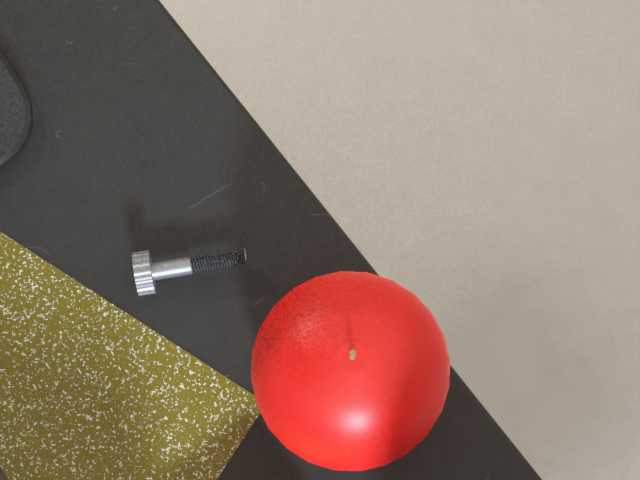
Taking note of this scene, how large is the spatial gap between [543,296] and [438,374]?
94.9cm

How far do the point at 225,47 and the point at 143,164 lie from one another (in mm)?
925

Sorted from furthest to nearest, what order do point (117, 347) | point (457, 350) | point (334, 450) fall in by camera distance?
1. point (457, 350)
2. point (117, 347)
3. point (334, 450)

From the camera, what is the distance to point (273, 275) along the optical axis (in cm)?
70.2

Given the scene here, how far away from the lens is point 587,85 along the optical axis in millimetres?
1615

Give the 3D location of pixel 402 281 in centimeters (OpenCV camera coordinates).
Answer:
(8.2, 4.1, 157.0)

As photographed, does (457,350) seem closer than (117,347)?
No

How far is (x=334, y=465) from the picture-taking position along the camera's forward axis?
63.8cm

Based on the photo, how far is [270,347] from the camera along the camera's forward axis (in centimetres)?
63.2

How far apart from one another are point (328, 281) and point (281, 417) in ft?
0.190

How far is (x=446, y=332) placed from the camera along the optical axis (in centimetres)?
155.8

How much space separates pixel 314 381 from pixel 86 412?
12.3cm

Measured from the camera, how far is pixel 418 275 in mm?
1571

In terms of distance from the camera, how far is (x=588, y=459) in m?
1.531

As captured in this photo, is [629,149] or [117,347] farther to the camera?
[629,149]

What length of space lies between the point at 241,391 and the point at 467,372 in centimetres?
88.0

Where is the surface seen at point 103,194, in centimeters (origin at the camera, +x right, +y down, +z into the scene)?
(-9.7, -2.0, 71.0)

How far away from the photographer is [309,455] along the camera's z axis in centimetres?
63.6

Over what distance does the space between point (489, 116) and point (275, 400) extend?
1.014 meters

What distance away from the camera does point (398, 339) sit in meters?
0.623

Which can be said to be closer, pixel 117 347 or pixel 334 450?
pixel 334 450

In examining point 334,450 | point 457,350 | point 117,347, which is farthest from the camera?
point 457,350

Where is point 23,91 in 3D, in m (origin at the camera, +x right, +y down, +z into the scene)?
(-0.133, -0.067, 0.711)
